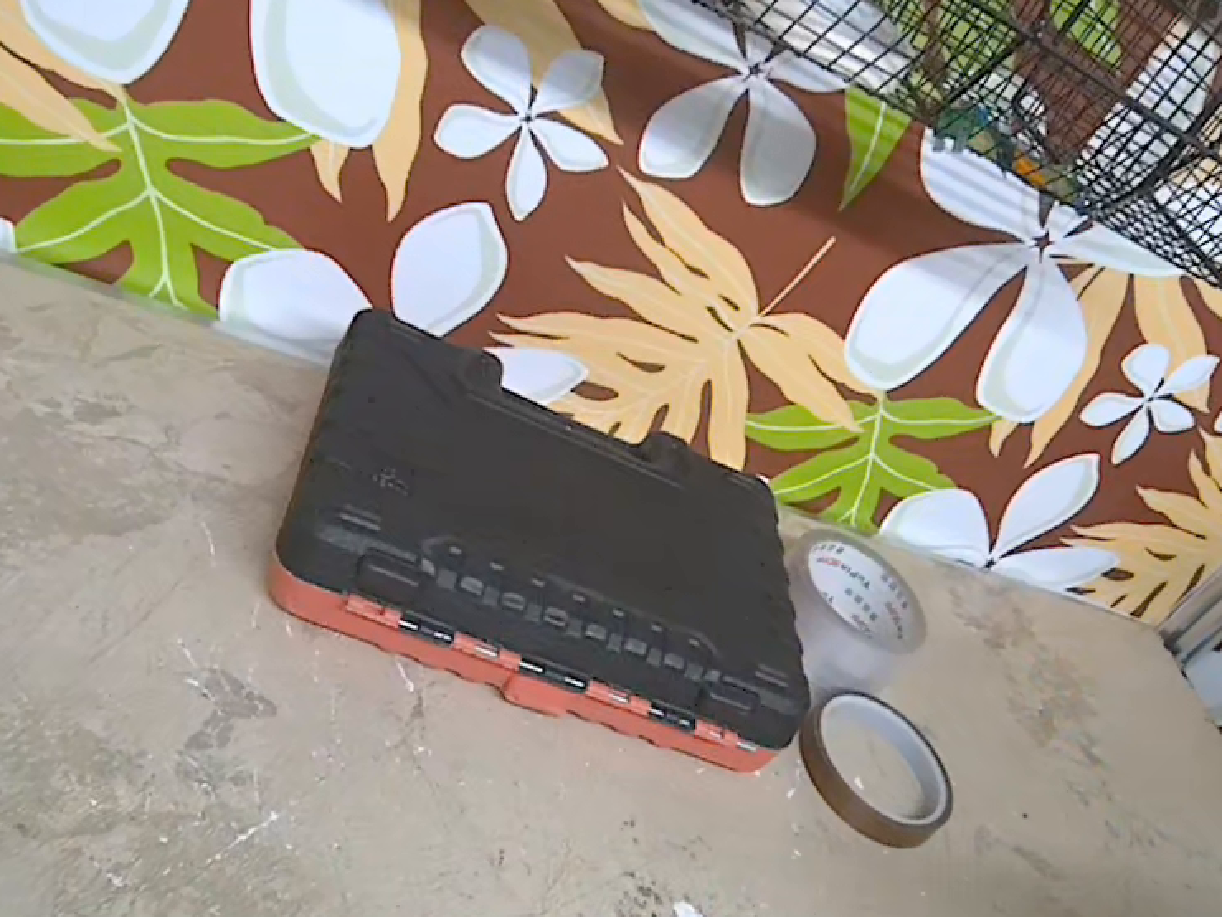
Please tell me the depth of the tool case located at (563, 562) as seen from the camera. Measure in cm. Estimated at 53.1 cm.
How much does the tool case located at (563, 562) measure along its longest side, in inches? 10.2 in end to end.
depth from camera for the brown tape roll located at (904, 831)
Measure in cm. Maybe 59.6 cm.
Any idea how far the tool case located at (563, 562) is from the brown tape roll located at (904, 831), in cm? They're about 23.2 cm apart.
